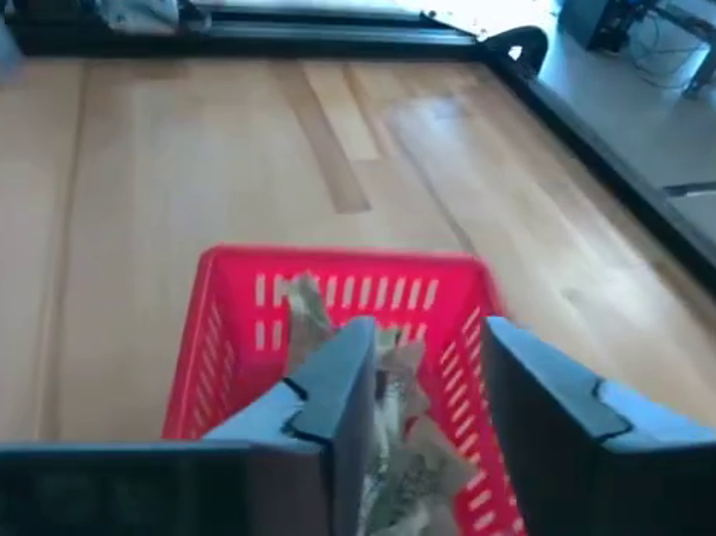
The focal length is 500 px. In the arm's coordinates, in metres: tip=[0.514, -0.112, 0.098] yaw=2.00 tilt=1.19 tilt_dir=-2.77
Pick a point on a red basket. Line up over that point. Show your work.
Red basket: at (422, 293)
Spot straight below the gripper: (398, 477)
Gap right in the image ≈ 0.010 m
Gap up in the image ≈ 0.076 m
Image right, in the arm's axes = (cos(yaw), sin(yaw)) = (cos(2.00), sin(2.00)) = (-0.416, 0.909)
Image up, in the arm's axes = (-sin(yaw), cos(yaw)) = (-0.909, -0.416)
Move = gap right × image right + gap up × image up = 0.010 × (-0.416, 0.909) + 0.076 × (-0.909, -0.416) = (-0.073, -0.023) m
New position = tip + move = (0.514, -0.112) + (-0.073, -0.023) = (0.441, -0.135) m
Distance to move = √((-0.073)² + (-0.023)²) = 0.077 m
Lined up to begin with (within 0.02 m)? 0.077 ≥ 0.02, so no
